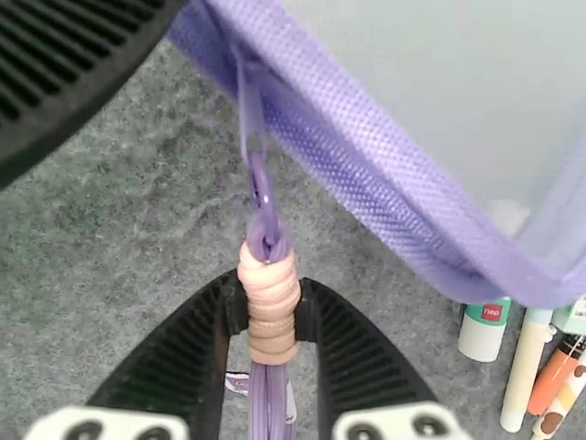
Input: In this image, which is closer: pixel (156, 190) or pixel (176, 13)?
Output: In the depth comparison of pixel (156, 190) and pixel (176, 13), the closer one is pixel (176, 13).
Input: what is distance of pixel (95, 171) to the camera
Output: Pixel (95, 171) appears at a camera distance of 18.6 centimetres.
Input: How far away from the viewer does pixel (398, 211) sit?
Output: Looking through the camera, pixel (398, 211) is about 10.9 centimetres away.
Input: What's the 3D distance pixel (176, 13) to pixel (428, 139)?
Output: Measured in 3D, the distance from pixel (176, 13) to pixel (428, 139) is 14.2 centimetres.
